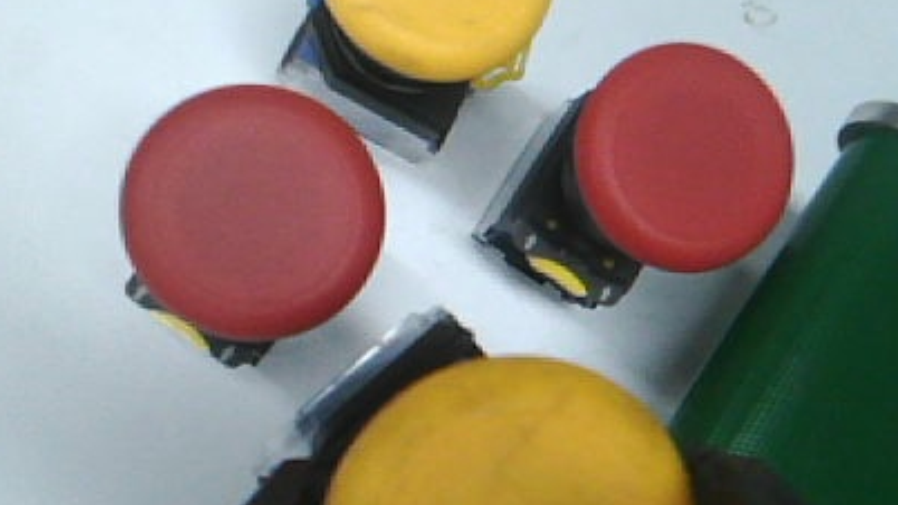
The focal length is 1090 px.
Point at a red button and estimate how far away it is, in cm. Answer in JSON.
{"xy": [251, 197], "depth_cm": 16.2}
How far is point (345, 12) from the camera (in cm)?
17.0
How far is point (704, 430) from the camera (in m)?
0.187
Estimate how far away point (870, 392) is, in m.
0.192
